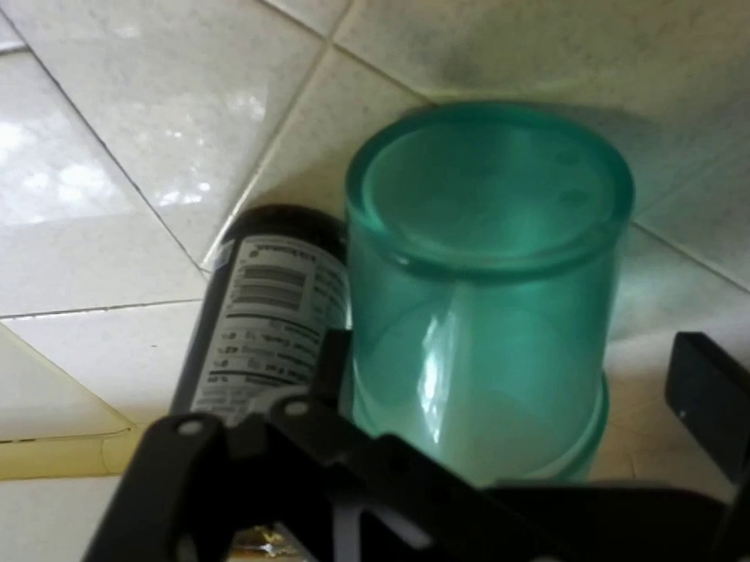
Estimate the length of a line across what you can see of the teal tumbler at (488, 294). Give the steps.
True span: about 6.7 cm
Opposite edges: (351, 294), (614, 294)
Span in the image = 614 - 351 = 263 px
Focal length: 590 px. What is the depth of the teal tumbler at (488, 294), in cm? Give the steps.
Depth = focal length * true span / span in the image = 590 * 6.7 / 263 = 15.0 cm
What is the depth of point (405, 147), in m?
0.152
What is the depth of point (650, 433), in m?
0.318
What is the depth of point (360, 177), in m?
0.149
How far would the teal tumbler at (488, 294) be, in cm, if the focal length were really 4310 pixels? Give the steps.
Depth = focal length * true span / span in the image = 4310 * 6.7 / 263 = 109.8 cm
